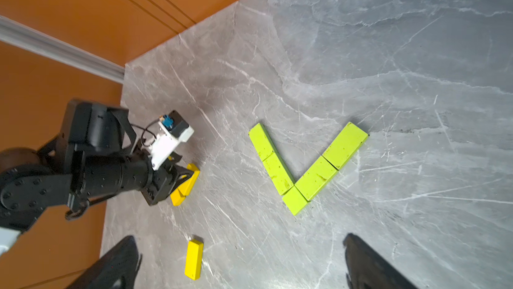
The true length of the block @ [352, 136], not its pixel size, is 2.4 inches.
